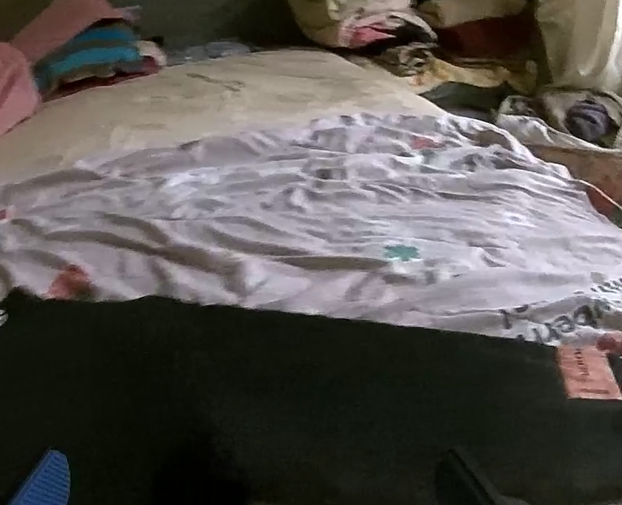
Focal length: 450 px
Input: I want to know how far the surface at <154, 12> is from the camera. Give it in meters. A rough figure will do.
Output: 1.64 meters.
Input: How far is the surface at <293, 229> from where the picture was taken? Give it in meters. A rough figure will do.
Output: 0.42 meters.
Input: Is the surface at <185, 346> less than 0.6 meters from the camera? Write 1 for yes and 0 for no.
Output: 1
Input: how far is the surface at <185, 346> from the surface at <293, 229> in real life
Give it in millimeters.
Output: 175 millimeters.
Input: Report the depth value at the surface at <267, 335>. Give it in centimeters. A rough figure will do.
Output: 29 centimeters.
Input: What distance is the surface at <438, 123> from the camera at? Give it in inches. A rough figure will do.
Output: 26 inches.
